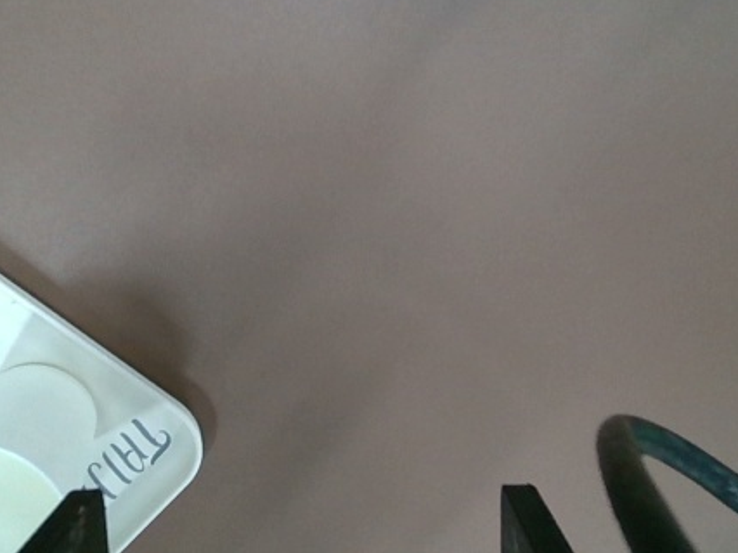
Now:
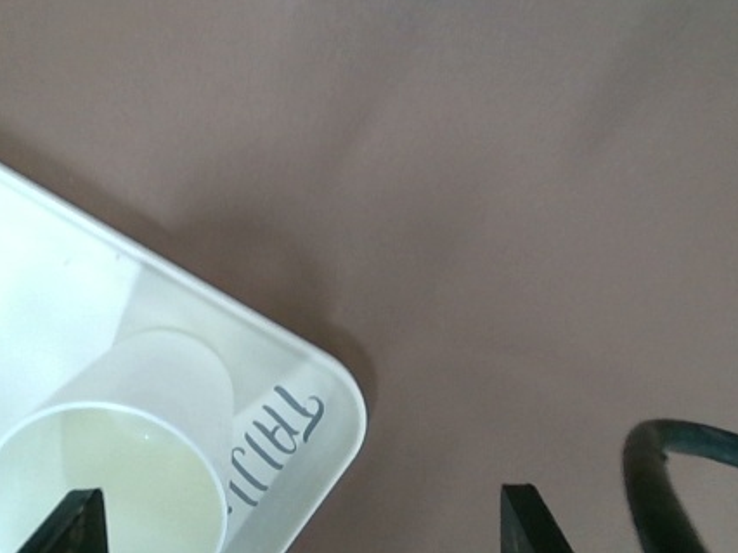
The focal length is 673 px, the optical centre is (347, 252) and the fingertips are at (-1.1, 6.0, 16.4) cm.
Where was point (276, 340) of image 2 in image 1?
[136, 385]
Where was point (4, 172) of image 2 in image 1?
out of view
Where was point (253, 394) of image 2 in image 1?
[113, 422]
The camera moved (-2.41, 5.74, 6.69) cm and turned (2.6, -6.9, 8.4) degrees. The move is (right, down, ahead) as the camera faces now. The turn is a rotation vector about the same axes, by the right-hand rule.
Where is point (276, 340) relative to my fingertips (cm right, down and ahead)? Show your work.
In image 1: (136, 385)
Lens distortion: small
Corrected for the turn = (136, 385) rotated by (-2.6, 6.9, -8.4) degrees = (243, 436)
Disparity in y = 436 − 340 = 96 px
Pixels from centre = 436 − 252 = 184 px
Depth = (focal length × move down − pixels from centre × move ahead) ÷ disparity = (673 × 5.74 − 184 × 6.69) ÷ 96 = (3863.02 − 1230.96) ÷ 96 = 2632.06 ÷ 96 = 27.4 cm
Right of the camera = (x − centre x) × depth ÷ focal length = (276 − 347) × 27.4 ÷ 673 = -2.9 cm
Down from the camera = (y − centre y) × depth ÷ focal length = (340 − 252) × 27.4 ÷ 673 = 3.6 cm
From the fingertips = (right, down, depth) − fingertips = (-2.9, 3.6, 27.4) − (-1.1, 6.0, 16.4) = (-1.8, -2.4, 11.0) cm
Between the fingers? no
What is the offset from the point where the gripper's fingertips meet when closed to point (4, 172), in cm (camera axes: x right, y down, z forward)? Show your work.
In image 1: out of view, so can't triangulate
Estimated depth ≈ 25.4 cm
Right of the camera ≈ -13.1 cm
Down from the camera ≈ -3.0 cm
From the fingertips = (right, down, depth) − fingertips = (-13.1, -3.0, 25.4) − (-1.1, 6.0, 16.4) = (-12.0, -9.0, 9.0) cm
Between the fingers? no
